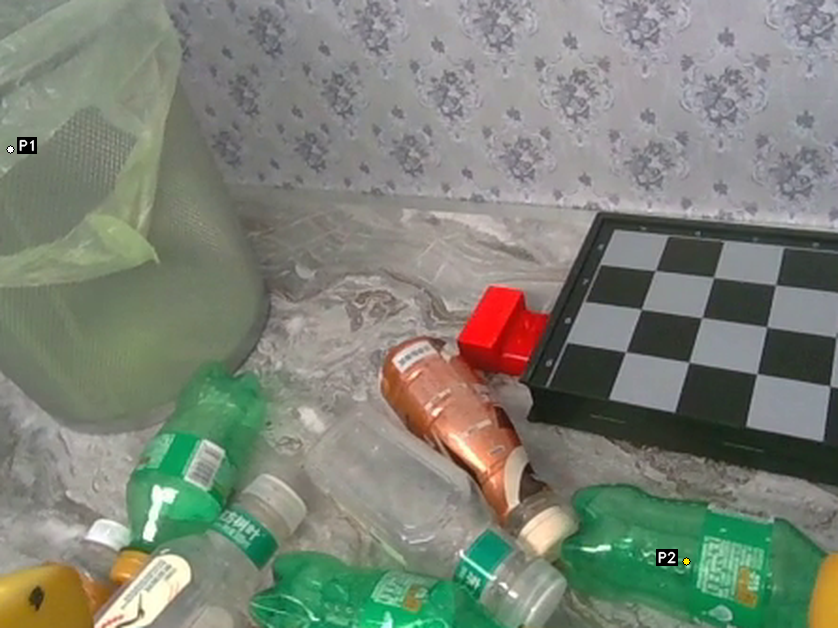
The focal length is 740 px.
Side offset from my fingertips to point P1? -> Left by 0.223 meters.
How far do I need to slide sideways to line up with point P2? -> Right by 0.116 meters.
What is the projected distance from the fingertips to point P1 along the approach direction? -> 0.309 meters.
